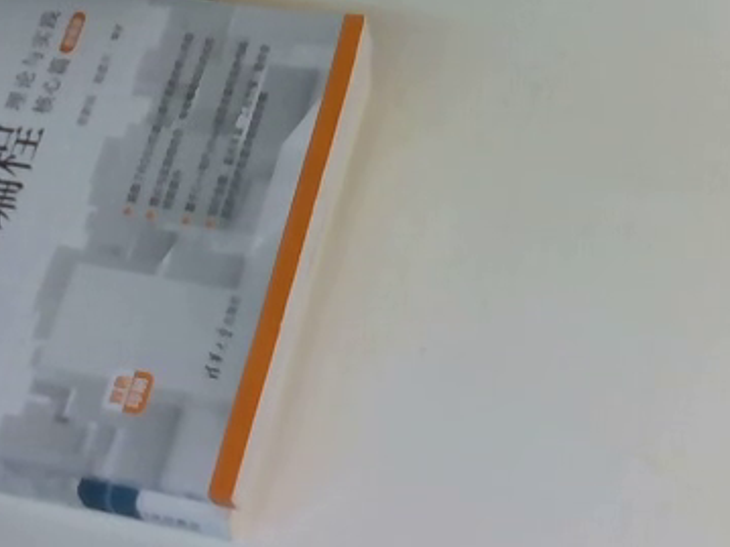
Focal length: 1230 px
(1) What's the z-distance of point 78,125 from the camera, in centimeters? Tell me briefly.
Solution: About 45.3 centimeters from the camera.
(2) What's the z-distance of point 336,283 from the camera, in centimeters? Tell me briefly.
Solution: About 46.4 centimeters from the camera.
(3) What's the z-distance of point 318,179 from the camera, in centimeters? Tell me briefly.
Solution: About 43.3 centimeters from the camera.
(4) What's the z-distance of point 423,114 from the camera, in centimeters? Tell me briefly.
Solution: About 49.5 centimeters from the camera.
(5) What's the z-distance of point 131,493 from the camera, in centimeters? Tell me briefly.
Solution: About 39.9 centimeters from the camera.
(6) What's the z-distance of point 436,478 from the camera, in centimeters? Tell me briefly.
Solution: About 42.7 centimeters from the camera.
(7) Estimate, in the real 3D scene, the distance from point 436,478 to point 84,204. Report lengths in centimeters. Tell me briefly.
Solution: Roughly 15.6 centimeters.
